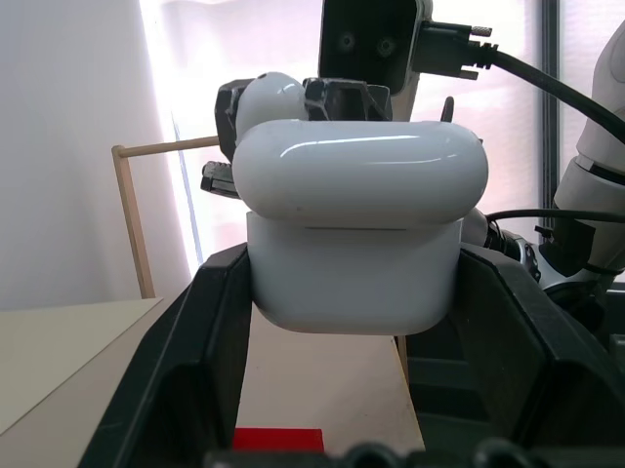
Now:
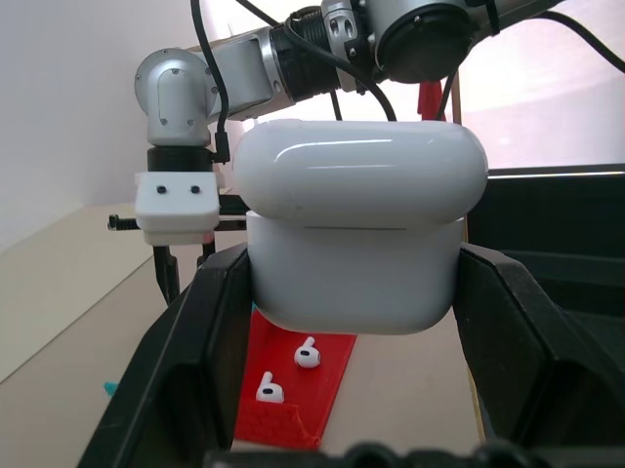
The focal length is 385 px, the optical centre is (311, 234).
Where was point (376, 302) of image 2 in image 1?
moved
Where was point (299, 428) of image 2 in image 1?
out of view
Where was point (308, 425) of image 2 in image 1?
out of view
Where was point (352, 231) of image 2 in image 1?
moved
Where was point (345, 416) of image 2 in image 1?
out of view
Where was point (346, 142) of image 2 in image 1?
moved
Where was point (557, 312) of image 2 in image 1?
on the gripper
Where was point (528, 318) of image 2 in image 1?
on the gripper
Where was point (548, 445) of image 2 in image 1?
on the gripper
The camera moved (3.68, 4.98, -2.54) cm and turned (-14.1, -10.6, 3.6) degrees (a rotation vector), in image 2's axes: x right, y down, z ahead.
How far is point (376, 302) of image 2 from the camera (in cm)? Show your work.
Same point in image 1: it moved, so can't triangulate
Depth by eye ≈ 8.7 cm
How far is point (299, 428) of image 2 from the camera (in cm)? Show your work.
Same point in image 1: out of view, so can't triangulate
Depth by eye ≈ 19.4 cm
